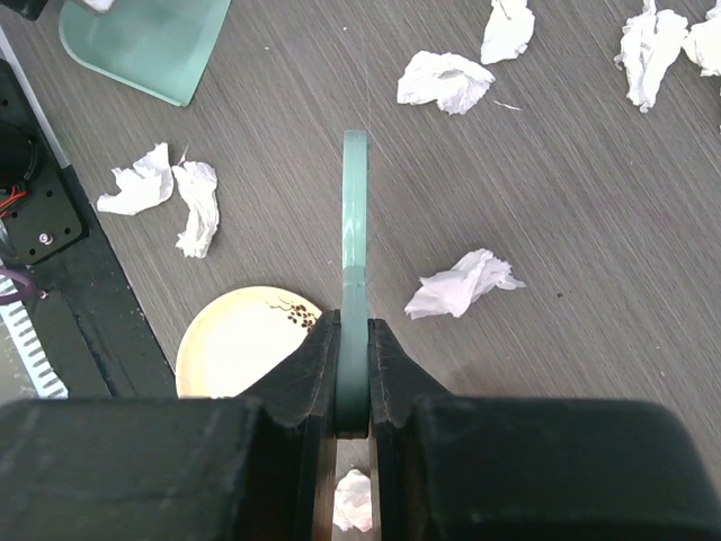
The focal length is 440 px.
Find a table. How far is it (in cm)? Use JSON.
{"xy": [586, 204], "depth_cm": 36.5}
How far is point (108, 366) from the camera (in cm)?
40.4
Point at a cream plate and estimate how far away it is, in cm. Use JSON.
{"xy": [241, 338], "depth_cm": 38.7}
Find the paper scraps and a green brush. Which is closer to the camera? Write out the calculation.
Paper scraps: pixel (461, 284), depth ≈ 35.6 cm
Green brush: pixel (356, 215), depth ≈ 16.8 cm
Comparison: 16.8 < 35.6
Closer to the camera: green brush
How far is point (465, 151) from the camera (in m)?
0.377
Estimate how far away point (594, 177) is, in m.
0.365
